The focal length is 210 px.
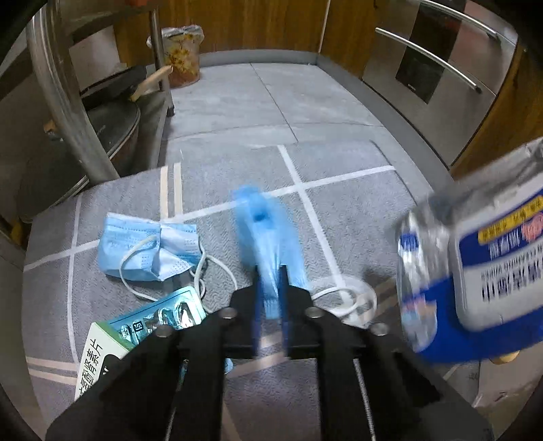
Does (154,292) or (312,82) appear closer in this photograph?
(154,292)

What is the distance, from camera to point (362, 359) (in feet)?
0.20

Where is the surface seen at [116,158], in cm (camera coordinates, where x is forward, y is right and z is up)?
(23.8, -22.5, 9.5)

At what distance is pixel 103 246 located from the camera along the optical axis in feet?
0.41

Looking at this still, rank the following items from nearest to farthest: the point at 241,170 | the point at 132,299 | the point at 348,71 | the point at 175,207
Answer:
the point at 132,299 < the point at 175,207 < the point at 241,170 < the point at 348,71

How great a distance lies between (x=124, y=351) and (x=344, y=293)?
16.4 cm

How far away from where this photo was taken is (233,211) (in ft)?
0.59

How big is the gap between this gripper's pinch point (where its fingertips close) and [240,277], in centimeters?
3.2

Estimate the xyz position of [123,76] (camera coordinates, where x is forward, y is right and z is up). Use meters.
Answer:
(0.335, -0.374, 0.377)

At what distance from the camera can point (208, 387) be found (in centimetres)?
4.2

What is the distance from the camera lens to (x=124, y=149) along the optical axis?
0.25 metres

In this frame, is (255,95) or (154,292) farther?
(255,95)

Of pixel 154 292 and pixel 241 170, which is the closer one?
pixel 154 292

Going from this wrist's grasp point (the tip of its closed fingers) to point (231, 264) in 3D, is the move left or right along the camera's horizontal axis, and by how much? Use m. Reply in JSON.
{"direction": "left", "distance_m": 0.029}

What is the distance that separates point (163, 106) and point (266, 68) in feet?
2.46

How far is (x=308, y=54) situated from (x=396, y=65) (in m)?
0.70

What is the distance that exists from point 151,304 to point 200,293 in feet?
0.13

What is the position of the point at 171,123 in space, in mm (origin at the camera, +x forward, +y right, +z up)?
(618, -343, 347)

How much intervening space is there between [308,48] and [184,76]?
788mm

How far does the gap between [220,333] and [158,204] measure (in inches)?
6.03

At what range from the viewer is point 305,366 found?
0.400 ft

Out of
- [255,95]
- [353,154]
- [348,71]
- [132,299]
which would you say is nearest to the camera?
[132,299]

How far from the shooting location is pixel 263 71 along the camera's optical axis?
91.8 centimetres

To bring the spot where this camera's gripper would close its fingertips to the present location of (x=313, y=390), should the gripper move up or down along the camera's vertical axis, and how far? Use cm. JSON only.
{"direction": "down", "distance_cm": 8.6}

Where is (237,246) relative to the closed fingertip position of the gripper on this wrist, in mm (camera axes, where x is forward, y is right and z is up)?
(35, -25, 16)

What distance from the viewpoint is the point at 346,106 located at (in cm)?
77.8

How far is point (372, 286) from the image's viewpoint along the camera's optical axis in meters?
0.15
